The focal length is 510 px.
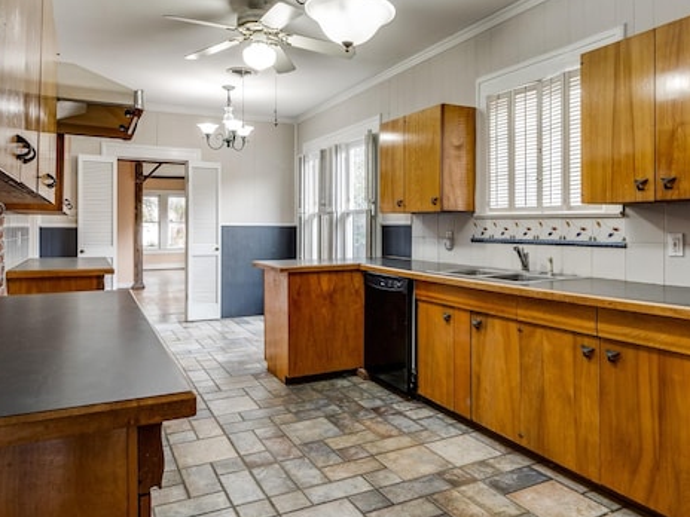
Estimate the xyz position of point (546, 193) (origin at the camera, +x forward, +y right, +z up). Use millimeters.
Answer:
(3370, 1332, 430)

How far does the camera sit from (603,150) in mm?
2642

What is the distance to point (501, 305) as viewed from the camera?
2.87 m

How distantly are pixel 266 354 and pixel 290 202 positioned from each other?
134 inches

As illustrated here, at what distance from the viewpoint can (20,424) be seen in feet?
2.67

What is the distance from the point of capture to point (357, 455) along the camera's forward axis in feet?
9.25

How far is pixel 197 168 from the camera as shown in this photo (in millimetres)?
6784

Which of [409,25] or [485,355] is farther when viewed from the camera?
[409,25]

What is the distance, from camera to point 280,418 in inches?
133

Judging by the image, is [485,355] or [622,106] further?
[485,355]

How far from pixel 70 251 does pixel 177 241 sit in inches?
277

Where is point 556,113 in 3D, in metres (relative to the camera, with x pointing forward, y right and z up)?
(3.27, 1.36, 0.94)

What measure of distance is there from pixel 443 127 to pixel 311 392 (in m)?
2.24

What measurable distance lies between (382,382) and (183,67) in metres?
3.56

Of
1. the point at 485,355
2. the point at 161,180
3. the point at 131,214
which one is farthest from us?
the point at 161,180

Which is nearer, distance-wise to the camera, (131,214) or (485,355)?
(485,355)

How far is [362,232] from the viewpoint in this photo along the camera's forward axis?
5.55 metres

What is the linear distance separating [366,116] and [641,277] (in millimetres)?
3474

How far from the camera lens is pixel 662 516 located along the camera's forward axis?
2.14 metres

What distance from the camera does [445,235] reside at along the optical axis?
14.2ft

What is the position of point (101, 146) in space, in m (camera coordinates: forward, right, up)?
(6.24, -3.02, 1.40)

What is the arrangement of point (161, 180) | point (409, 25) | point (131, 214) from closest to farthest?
point (409, 25) < point (131, 214) < point (161, 180)

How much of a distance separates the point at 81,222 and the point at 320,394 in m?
4.08
